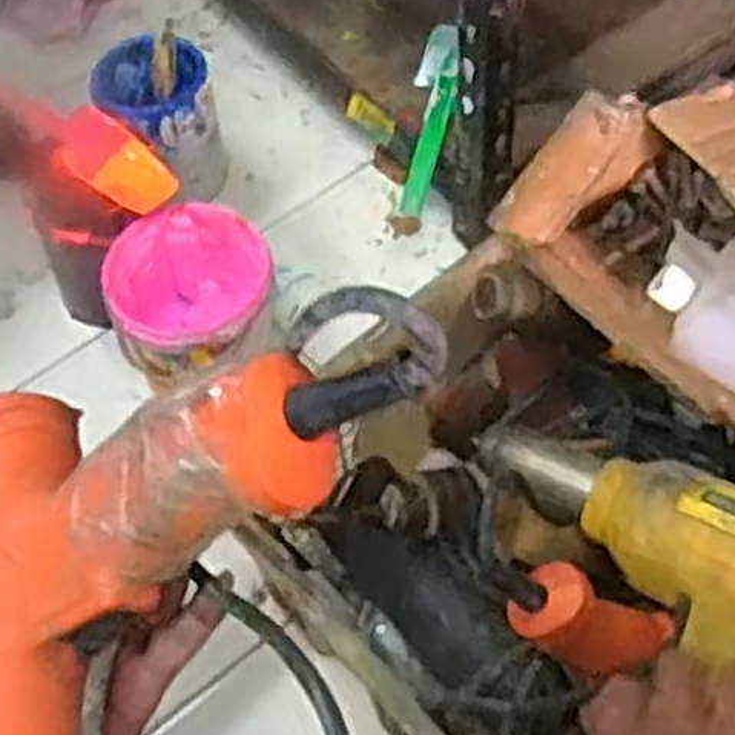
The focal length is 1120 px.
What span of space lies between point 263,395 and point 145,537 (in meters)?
0.063

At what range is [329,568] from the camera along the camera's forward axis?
0.801 metres

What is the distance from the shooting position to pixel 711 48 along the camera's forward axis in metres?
0.956

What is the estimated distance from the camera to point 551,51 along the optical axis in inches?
38.28

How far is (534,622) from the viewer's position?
23.20 inches

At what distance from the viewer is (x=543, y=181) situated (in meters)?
0.706

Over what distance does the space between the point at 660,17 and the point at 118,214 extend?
0.516 m

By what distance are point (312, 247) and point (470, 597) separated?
36.6 centimetres

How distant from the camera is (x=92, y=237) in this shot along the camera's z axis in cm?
82.6

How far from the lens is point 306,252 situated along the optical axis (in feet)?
3.188

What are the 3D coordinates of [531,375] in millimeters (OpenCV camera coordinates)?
(121, 3, 845)

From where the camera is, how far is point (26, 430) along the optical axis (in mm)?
390

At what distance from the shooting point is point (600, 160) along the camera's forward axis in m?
0.695

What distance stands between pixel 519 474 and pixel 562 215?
17.2 centimetres

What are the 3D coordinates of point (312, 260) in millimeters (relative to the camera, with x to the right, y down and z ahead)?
(-48, -95, 965)

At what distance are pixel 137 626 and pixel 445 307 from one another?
0.395m

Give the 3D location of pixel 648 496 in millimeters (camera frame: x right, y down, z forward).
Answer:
(150, 66, 624)
